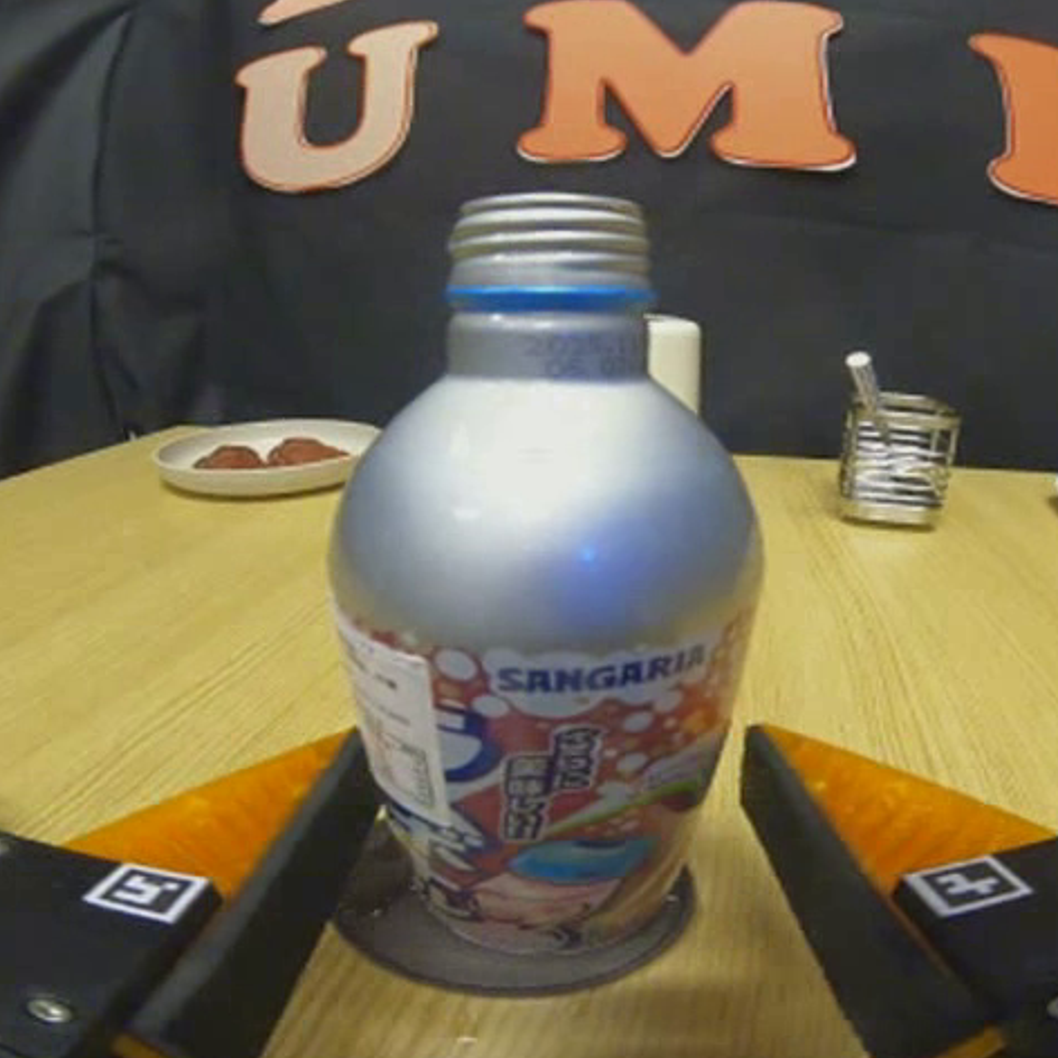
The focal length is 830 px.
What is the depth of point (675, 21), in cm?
63.2
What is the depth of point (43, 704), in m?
0.222
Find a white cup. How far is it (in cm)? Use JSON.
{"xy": [671, 332], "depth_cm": 43.9}
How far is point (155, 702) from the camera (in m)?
0.236
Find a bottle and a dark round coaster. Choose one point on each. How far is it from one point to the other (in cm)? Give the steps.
Bottle: at (543, 539), depth ≈ 8.8 cm
Dark round coaster: at (402, 938), depth ≈ 12.8 cm
Gap in the image plane ≈ 12.0 cm
Depth gap = 12.8 - 8.8 = 4.0 cm
Distance = √(gap in the image plane² + depth gap²) = √(12.0² + 4.0²) = 12.6 cm
